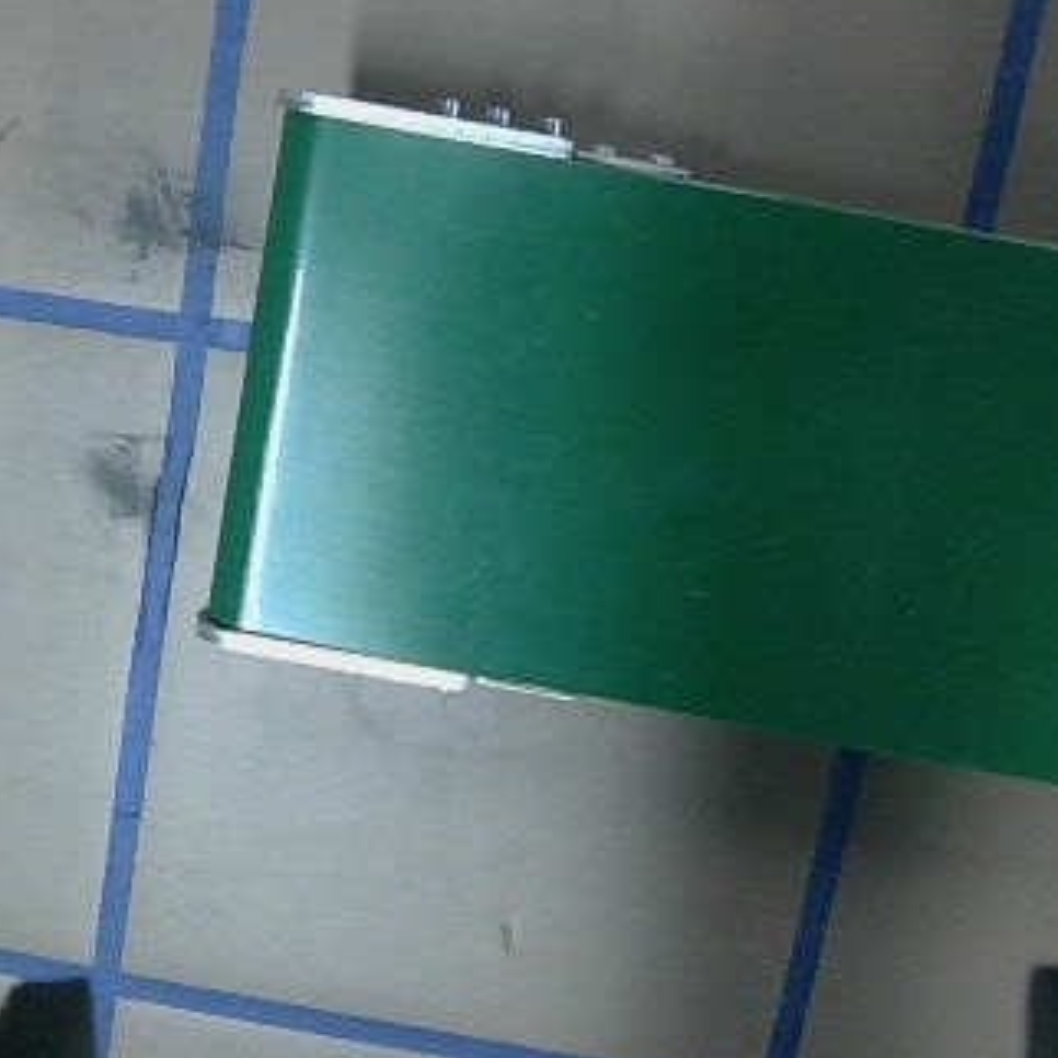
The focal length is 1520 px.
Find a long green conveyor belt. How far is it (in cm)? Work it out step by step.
Position in the image: (832, 474)
Edges: (833, 742), (924, 227)
Apparent size = sqrt((924 - 833)^2 + (742 - 227)^2) = 523 px
Actual size: about 14.6 cm
Depth = focal length * actual size / apparent size = 1520 * 14.6 / 523 = 42.4 cm
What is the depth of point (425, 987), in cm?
53.3
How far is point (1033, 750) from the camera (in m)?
0.429
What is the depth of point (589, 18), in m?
0.471
